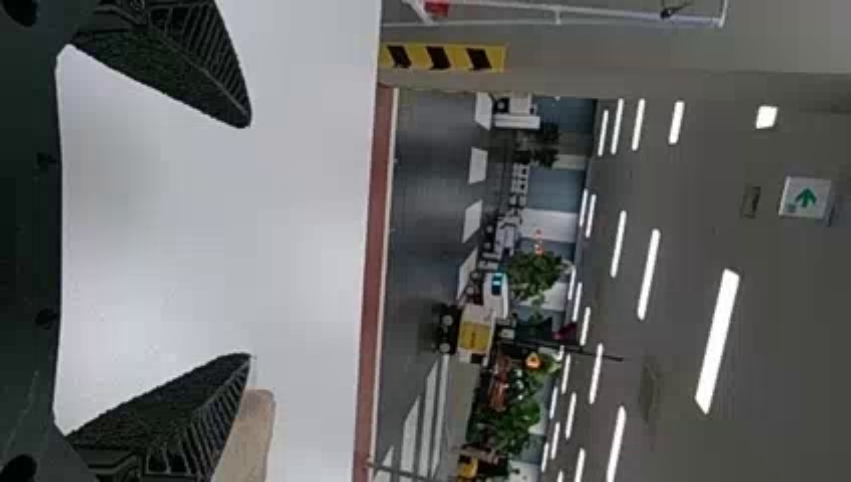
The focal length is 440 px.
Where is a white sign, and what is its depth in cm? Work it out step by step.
Pixel: (821, 185)
Edges: (804, 218), (808, 178)
Size in the image = sqrt((808 - 804)^2 + (218 - 178)^2) = 40 px
Actual size ≈ 22.9 cm
Distance = focal length * actual size / size in the image = 440 * 22.9 / 40 = 251.9 cm
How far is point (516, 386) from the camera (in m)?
11.034
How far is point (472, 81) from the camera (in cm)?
230.8
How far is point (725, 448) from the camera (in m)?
3.269
